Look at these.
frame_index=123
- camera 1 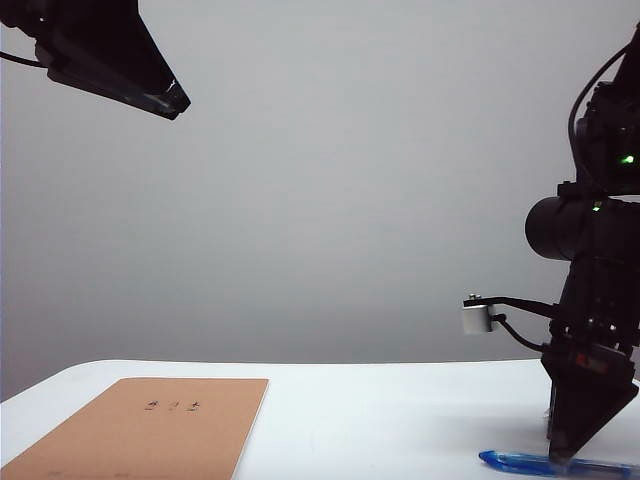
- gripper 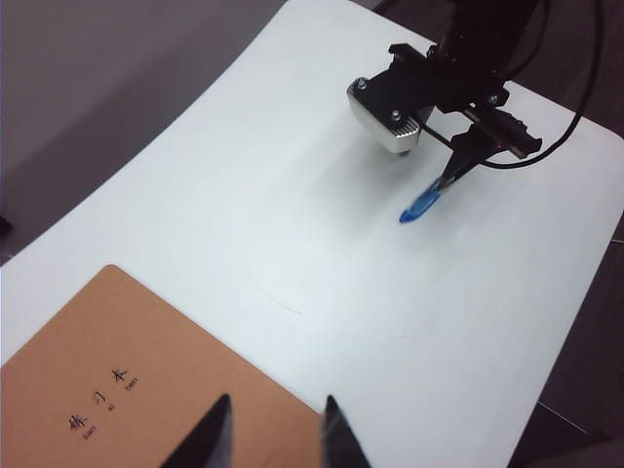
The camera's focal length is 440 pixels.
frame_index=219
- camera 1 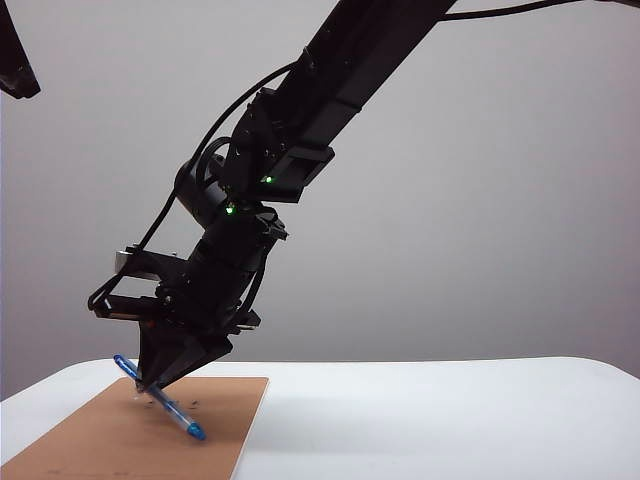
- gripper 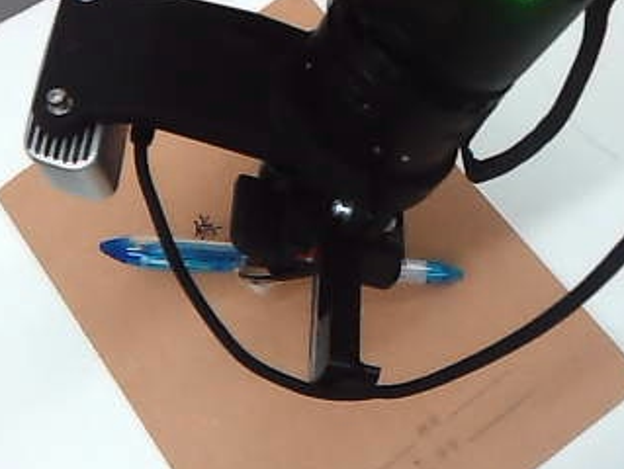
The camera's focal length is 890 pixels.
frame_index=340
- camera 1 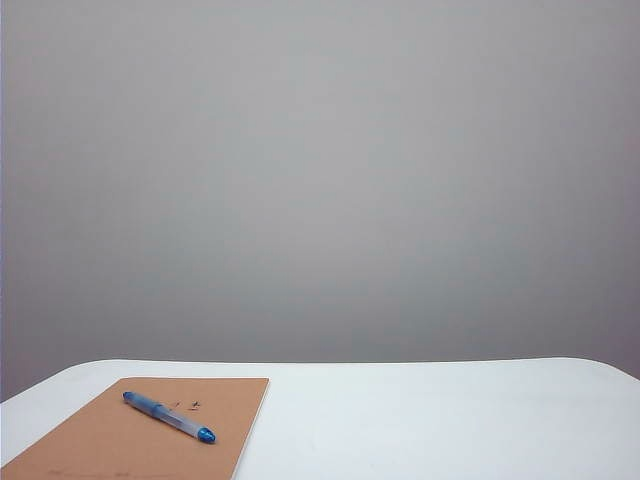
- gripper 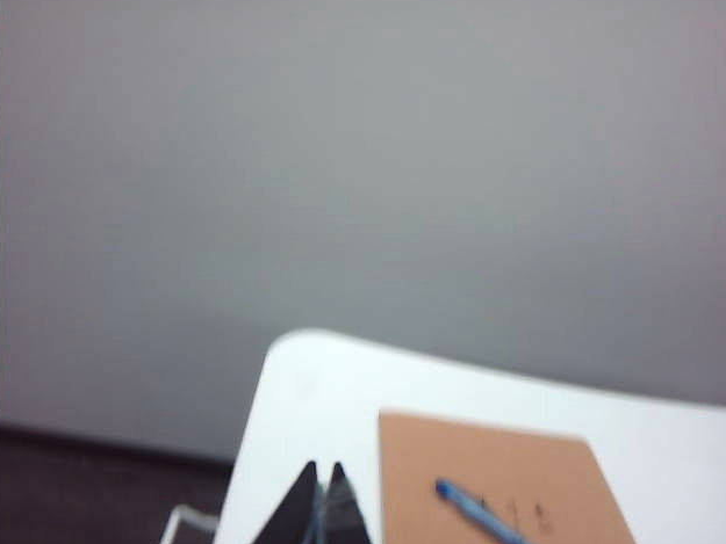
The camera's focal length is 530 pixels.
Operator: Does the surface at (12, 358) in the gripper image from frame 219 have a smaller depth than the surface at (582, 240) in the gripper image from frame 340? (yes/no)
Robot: Yes.
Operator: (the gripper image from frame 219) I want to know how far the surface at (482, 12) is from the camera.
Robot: Approx. 20 cm.
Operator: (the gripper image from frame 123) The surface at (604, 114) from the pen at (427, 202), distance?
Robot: Approx. 130 cm.
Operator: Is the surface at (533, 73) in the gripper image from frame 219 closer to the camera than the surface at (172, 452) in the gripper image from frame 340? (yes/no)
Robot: Yes.
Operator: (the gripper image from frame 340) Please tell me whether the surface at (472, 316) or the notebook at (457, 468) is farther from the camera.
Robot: The surface at (472, 316).
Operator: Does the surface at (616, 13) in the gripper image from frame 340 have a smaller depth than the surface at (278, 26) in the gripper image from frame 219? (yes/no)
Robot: No.
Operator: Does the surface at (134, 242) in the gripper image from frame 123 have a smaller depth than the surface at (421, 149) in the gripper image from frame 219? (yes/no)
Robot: No.
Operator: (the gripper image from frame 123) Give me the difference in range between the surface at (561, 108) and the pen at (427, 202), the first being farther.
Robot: Approx. 7 cm.
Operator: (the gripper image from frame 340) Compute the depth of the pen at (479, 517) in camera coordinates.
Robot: Approx. 35 cm.
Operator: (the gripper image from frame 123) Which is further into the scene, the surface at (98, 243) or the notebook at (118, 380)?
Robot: The surface at (98, 243).
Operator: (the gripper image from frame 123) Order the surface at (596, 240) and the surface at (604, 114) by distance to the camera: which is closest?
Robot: The surface at (596, 240).
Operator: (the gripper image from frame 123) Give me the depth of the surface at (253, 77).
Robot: Approx. 52 cm.
